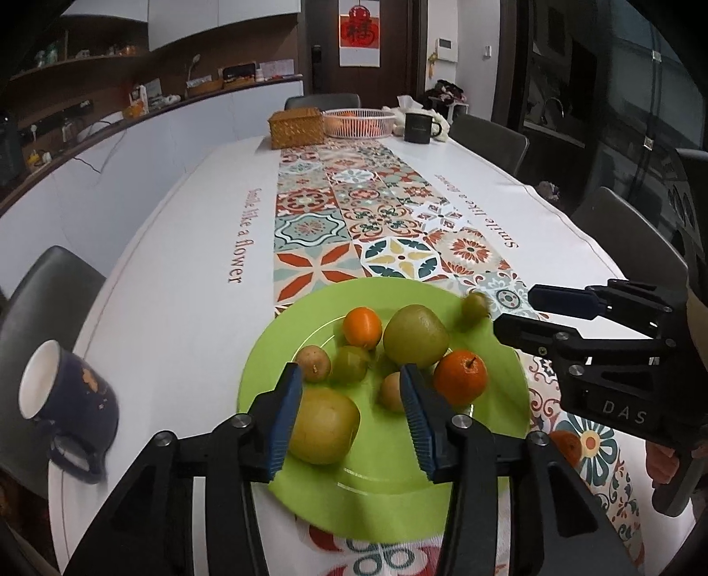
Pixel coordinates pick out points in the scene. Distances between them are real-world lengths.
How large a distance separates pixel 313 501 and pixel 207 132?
200.3cm

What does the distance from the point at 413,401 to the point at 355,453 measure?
94 millimetres

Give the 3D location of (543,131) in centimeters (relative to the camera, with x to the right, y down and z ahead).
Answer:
(149.6, -131.9, 140.9)

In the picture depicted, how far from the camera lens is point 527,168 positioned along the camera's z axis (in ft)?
5.374

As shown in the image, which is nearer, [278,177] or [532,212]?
[532,212]

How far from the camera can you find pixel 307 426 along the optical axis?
0.136 meters

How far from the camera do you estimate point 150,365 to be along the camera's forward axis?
21.1 centimetres

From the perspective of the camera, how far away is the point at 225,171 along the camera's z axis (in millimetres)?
584

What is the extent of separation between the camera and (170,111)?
1130 millimetres

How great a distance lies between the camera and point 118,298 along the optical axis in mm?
276

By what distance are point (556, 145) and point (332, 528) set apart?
2.627 metres

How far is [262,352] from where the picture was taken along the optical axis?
20.2cm

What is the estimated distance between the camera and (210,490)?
48 millimetres

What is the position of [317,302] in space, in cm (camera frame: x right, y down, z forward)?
(-3.0, 0.1, 24.0)

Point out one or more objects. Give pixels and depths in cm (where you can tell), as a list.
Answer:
- white basket (359, 122): 69.0 cm
- small green fruit (476, 307): 21.5 cm
- big green apple (415, 335): 18.2 cm
- dark mug (67, 395)
- black mug (421, 126): 68.6 cm
- wicker box (297, 126): 64.9 cm

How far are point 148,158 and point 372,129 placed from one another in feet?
3.897

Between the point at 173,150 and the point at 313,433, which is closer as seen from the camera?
the point at 313,433

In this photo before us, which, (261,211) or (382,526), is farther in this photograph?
(261,211)
